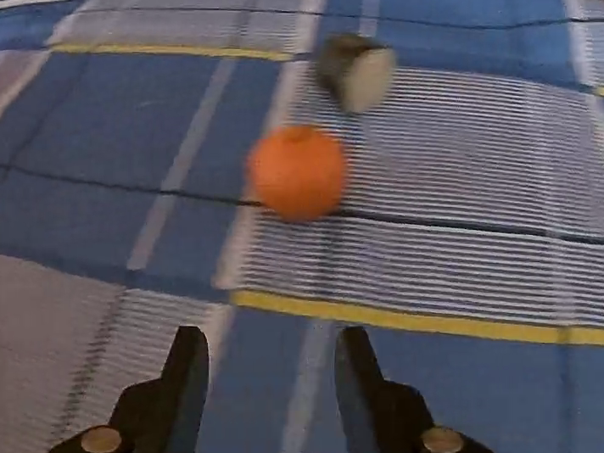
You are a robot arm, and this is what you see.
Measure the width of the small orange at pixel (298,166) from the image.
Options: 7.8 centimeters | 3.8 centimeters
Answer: 3.8 centimeters
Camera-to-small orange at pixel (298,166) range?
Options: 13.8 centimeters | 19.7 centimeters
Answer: 19.7 centimeters
